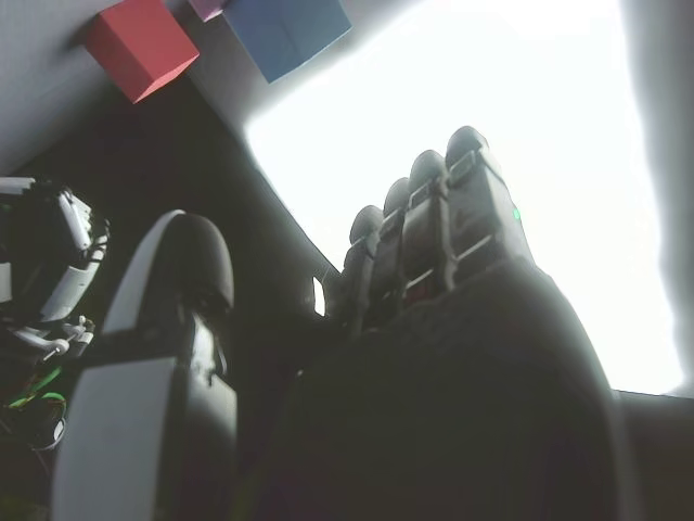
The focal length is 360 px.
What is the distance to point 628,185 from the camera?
403mm

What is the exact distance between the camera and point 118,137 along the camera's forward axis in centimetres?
69.2

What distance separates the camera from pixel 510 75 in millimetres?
391

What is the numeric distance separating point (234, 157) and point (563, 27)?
615mm

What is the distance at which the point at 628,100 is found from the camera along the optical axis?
13.75 inches

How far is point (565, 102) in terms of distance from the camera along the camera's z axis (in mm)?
380

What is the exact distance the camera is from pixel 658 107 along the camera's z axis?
34.0cm

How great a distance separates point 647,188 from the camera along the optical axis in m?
0.40

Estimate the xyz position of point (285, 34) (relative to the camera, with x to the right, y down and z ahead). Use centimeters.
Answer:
(-5.1, -14.4, 21.1)

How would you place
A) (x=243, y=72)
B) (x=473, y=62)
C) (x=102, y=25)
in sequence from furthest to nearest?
(x=243, y=72)
(x=473, y=62)
(x=102, y=25)

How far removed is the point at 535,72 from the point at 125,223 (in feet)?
2.50

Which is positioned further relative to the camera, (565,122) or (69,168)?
(69,168)

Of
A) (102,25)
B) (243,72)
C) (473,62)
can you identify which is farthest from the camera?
(243,72)

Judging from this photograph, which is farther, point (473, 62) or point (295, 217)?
point (295, 217)

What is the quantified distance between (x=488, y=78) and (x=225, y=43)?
40.4cm

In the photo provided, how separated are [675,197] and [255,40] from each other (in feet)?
1.45

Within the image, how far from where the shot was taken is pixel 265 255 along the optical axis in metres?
0.78

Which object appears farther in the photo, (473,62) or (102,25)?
(473,62)

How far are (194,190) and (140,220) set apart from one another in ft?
0.41

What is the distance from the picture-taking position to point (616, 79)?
13.47 inches

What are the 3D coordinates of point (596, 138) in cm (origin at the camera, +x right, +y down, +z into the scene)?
(24.7, -15.2, 38.8)

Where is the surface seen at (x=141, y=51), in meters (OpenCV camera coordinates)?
(-0.203, -0.199, 0.310)

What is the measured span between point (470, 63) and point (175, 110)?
1.918 feet
